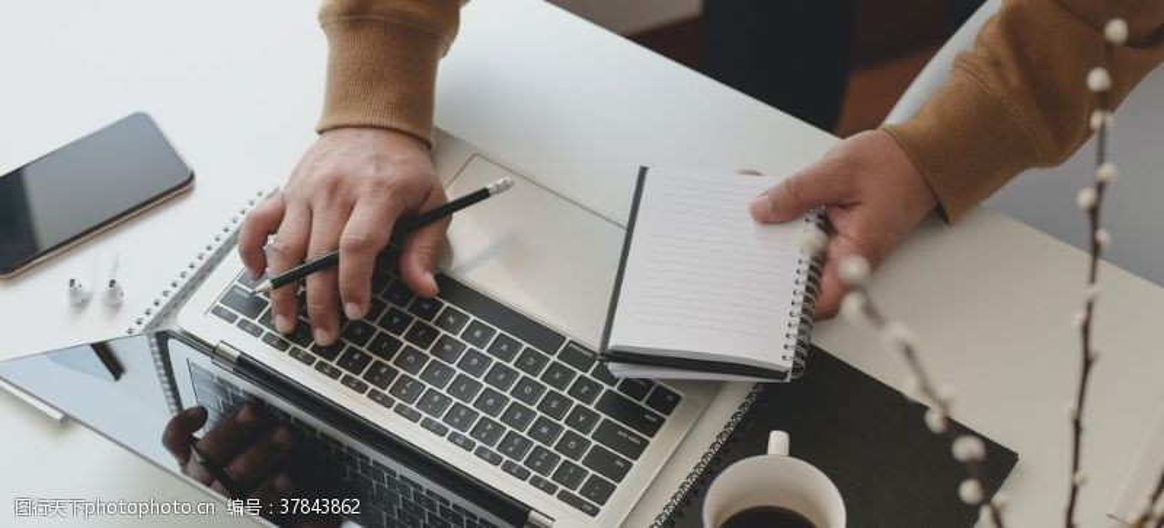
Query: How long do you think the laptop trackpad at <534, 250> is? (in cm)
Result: 12.3
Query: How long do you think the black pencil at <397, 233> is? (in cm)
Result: 17.3
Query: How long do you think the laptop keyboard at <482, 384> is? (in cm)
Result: 26.3
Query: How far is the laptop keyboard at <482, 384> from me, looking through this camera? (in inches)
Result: 44.6
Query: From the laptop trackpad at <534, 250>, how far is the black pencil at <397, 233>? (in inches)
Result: 3.4
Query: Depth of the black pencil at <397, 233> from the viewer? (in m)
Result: 1.182
